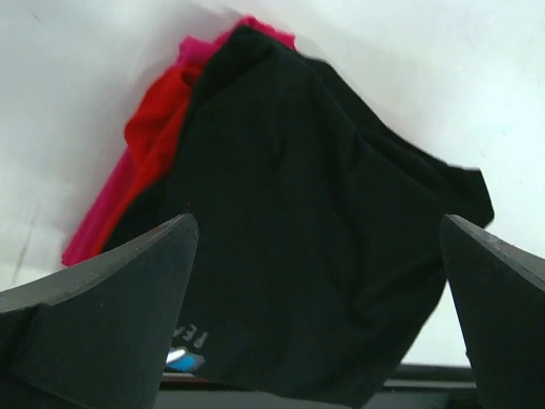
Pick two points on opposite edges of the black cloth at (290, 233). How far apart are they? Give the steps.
Real span ~ 21.4 cm
Edges: (200, 374), (370, 109)
Span in pixels = sqrt((370 - 200)**2 + (374 - 109)**2) = 315 px
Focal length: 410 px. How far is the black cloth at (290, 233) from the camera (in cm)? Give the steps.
Depth = focal length * real span / span in pixels = 410 * 21.4 / 315 = 27.9 cm
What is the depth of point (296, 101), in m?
0.262
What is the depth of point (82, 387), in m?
0.079
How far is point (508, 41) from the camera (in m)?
0.425
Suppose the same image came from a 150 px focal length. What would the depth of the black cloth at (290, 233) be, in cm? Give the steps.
Depth = focal length * real span / span in pixels = 150 * 21.4 / 315 = 10.2 cm
